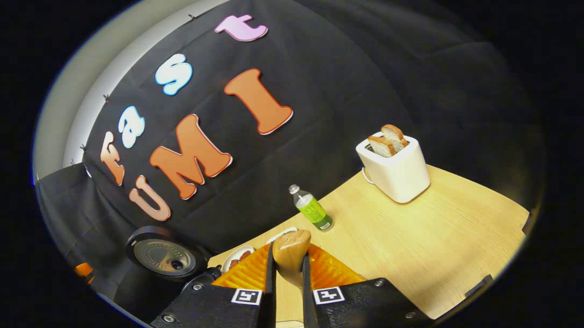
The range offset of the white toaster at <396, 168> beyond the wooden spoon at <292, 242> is 236 millimeters.
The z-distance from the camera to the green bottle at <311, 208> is 491 millimeters.
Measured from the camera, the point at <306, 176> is 737 millimeters away.
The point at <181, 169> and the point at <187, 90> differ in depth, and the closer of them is the point at <187, 90>.
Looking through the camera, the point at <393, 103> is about 664 millimeters away.
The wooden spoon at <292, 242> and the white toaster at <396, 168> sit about 342 millimeters from each other.
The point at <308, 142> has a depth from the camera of 697 millimeters.
